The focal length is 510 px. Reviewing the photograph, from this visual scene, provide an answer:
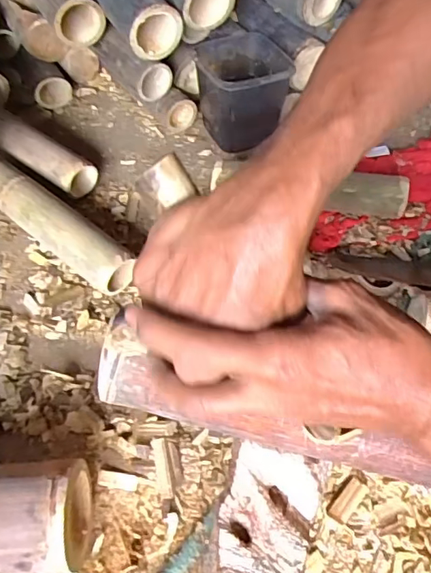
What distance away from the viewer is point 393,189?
0.601 meters

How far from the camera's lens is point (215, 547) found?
1.286 feet

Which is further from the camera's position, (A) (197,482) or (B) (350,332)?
(A) (197,482)

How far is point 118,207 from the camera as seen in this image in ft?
2.134

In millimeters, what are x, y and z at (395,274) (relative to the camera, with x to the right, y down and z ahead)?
(207, -15, 586)

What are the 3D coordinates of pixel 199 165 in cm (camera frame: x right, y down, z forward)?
(-2.3, -17.0, 69.7)

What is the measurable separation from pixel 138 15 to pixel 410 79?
0.429 metres

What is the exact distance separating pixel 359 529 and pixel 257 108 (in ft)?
1.573

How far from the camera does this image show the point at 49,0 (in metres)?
0.642

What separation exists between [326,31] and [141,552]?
68.7cm

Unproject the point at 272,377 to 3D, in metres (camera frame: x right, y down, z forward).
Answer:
(0.030, 0.047, 0.272)

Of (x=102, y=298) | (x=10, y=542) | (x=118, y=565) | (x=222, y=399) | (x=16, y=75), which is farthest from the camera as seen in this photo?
(x=16, y=75)

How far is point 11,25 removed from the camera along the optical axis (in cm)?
70.1

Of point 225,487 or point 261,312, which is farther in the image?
point 225,487

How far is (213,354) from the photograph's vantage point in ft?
0.890

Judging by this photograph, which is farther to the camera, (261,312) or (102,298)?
(102,298)

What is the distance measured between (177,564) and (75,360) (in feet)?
0.691

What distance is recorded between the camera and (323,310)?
0.966 feet

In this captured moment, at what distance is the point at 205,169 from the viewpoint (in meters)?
0.697

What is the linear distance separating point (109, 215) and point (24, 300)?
150 mm

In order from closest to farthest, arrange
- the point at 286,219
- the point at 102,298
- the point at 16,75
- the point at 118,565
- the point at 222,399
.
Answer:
the point at 286,219
the point at 222,399
the point at 118,565
the point at 102,298
the point at 16,75

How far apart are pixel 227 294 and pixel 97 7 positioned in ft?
1.833

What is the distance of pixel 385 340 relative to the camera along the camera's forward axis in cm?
27.6
